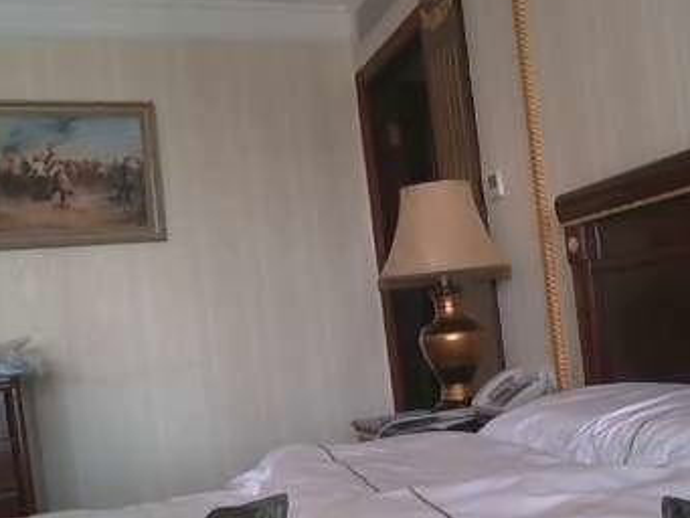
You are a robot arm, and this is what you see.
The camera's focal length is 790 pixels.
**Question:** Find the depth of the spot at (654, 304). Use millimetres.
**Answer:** It's roughly 1849 mm from the lens.

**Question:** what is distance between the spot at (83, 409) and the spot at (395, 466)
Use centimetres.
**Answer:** That's roughly 245.3 cm.

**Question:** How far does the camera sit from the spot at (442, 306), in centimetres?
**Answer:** Around 256.8 cm.

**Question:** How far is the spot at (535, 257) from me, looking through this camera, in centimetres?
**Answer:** Close to 245.8 cm.

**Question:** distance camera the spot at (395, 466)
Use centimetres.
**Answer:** Roughly 131.5 cm.

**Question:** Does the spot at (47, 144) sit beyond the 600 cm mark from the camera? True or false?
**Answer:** False

